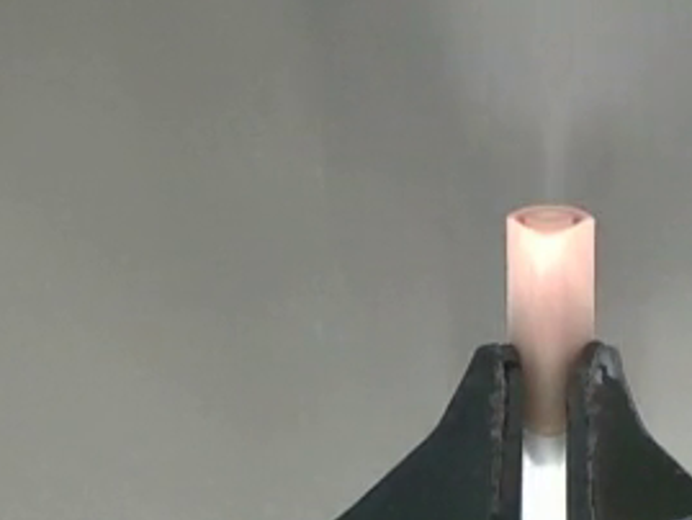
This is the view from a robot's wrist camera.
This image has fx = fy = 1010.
depth of the surface at (389,196)
(in centimeters) -> 16.1 centimeters
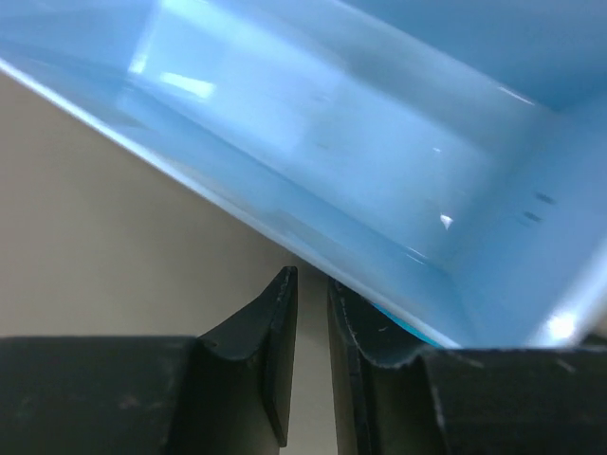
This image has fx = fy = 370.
depth of the surface at (422,269)
(in centimeters) -> 13.4 centimeters
